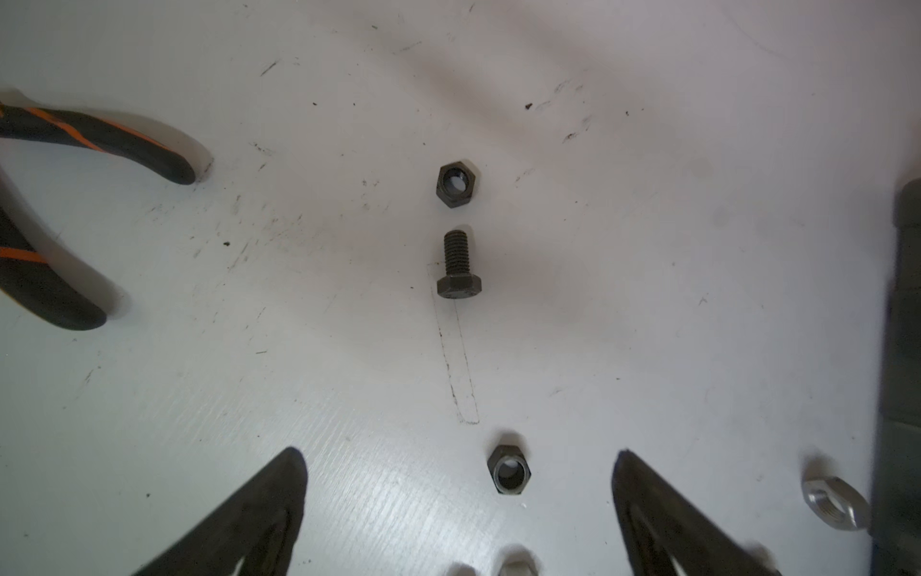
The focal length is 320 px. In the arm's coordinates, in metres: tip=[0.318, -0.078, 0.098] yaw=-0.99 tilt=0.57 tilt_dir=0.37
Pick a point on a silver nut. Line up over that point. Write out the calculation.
Silver nut: pixel (835, 503)
Going straight down, the gripper lands at: (435, 398)
Gap right in the image ≈ 0.230 m
Gap up in the image ≈ -0.059 m
Image right, in the arm's axes = (cos(yaw), sin(yaw)) = (cos(-0.99), sin(-0.99)) = (0.549, -0.836)
Image up, in the arm's axes = (-sin(yaw), cos(yaw)) = (0.836, 0.549)
Move = gap right × image right + gap up × image up = 0.230 × (0.549, -0.836) + (-0.059) × (0.836, 0.549) = (0.077, -0.225) m
Goal = tip + move = (0.318, -0.078) + (0.077, -0.225) = (0.395, -0.303) m
Distance to move = √(0.077² + (-0.225)²) = 0.238 m
Lined up already (within 0.02 m)? 0.238 ≥ 0.02, so no
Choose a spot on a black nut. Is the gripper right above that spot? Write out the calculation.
Black nut: pixel (509, 470)
Going straight down, the gripper lands at: (435, 398)
Gap right in the image ≈ 0.042 m
Gap up in the image ≈ -0.038 m
Image right, in the arm's axes = (cos(yaw), sin(yaw)) = (cos(-0.99), sin(-0.99)) = (0.549, -0.836)
Image up, in the arm's axes = (-sin(yaw), cos(yaw)) = (0.836, 0.549)
Move = gap right × image right + gap up × image up = 0.042 × (0.549, -0.836) + (-0.038) × (0.836, 0.549) = (-0.009, -0.056) m
Goal = tip + move = (0.318, -0.078) + (-0.009, -0.056) = (0.309, -0.134) m
Distance to move = √((-0.009)² + (-0.056)²) = 0.057 m
Lined up (within 0.02 m)? 0.057 ≥ 0.02, so no
